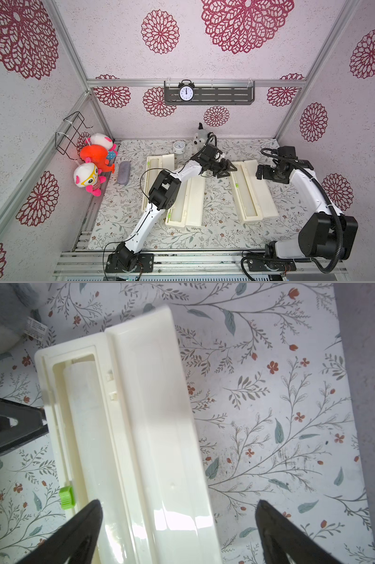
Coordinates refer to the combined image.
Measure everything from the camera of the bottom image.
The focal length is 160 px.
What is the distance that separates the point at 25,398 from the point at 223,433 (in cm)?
33.2

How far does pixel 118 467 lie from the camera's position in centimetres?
17.3

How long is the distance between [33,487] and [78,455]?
0.523 feet

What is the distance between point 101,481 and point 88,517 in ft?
0.362

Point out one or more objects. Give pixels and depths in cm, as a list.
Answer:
- glossy translucent wrap roll (85,428): 18.2 cm
- open cream-white plastic dispenser box (155,428): 17.2 cm

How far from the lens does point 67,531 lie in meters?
0.067

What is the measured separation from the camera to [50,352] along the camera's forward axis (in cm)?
17.0

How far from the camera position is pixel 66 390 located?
183 millimetres

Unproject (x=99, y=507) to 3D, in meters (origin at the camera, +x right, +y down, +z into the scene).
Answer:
(-0.053, 0.046, 0.091)

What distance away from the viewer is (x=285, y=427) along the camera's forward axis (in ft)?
0.796

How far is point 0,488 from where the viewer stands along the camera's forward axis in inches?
9.95

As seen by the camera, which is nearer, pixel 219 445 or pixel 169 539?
pixel 169 539

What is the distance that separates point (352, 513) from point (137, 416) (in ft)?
1.080

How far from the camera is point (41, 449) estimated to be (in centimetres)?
25.0

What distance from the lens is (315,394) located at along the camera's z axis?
241 millimetres

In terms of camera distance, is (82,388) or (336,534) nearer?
(82,388)

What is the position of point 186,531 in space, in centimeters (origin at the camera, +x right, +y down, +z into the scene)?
(-0.1, 11.1, 17.6)
